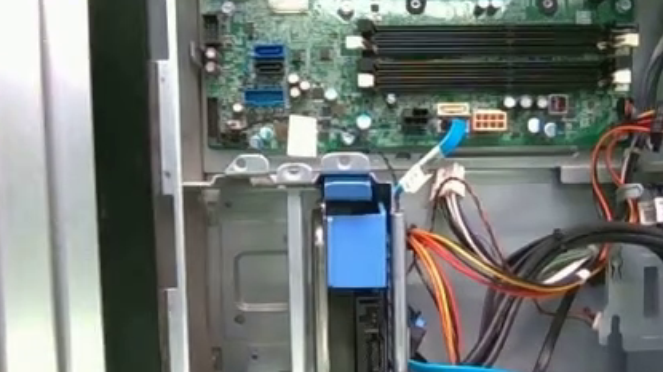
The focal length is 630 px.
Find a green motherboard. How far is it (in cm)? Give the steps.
Pixel: (373, 7)
Endpoints: (203, 1), (635, 1)
Span in the image = 635 - 203 = 432 px
Physical span ≈ 24.3 cm
Depth = focal length · physical span / span in the image = 630 · 24.3 / 432 = 35.4 cm
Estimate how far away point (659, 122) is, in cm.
32.3
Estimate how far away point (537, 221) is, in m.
0.378
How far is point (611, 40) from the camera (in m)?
0.345
